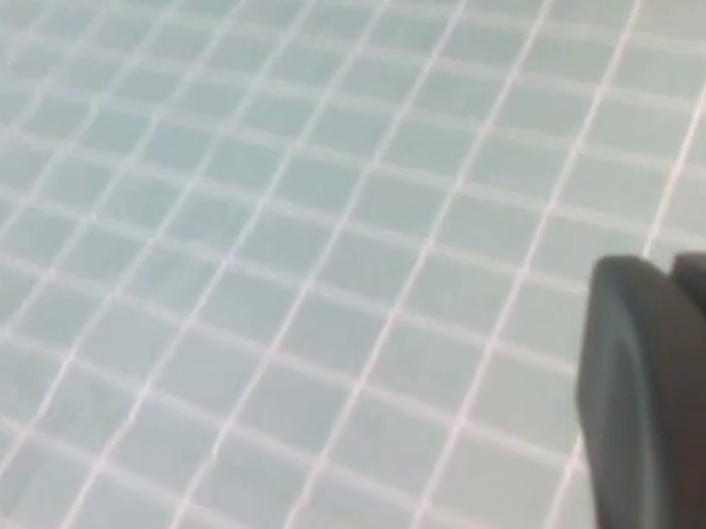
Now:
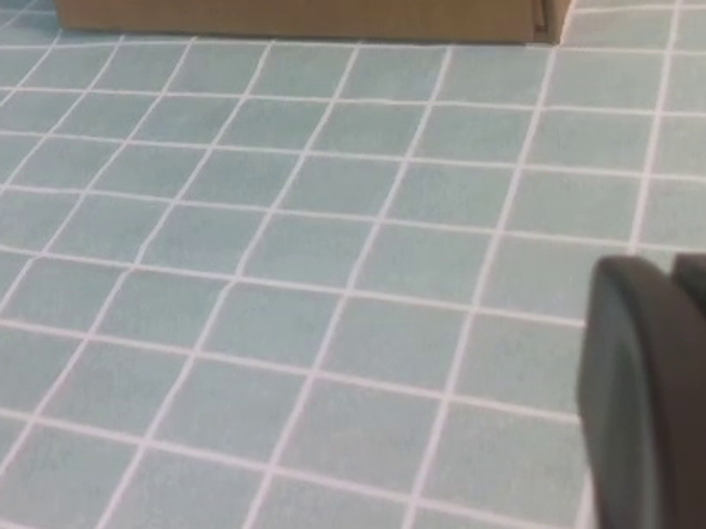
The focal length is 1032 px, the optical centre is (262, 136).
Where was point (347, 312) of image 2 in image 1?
[548, 226]
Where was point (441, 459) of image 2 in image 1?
hidden
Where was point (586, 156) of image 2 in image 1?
out of view
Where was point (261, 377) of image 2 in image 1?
[481, 270]
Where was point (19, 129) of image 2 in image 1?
[263, 26]
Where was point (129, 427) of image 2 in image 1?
[381, 298]
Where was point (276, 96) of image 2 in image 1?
[486, 16]
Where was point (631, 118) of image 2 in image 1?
out of view
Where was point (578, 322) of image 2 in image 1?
out of view
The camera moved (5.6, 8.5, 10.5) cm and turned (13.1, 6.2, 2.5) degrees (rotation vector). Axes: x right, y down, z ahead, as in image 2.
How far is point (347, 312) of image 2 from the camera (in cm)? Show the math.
In image 1: (548, 226)
Lens distortion: small
With the camera's turn undone = (548, 226) rotated by (-13.1, -6.2, -2.5) degrees = (450, 457)
Shift in y = 457 - 312 = 145 px
Pixels from centre = 457 - 136 = 321 px
Depth = (focal length · move down - pixels from centre · move ahead) / shift = (1032 · 8.5 - 321 · 10.5) / 145 = (8772 - 3370.5) / 145 = 5401.5 / 145 = 37.3 cm
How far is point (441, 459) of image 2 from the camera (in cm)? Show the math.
In image 1: hidden, so can't triangulate
Depth ≈ 32.0 cm
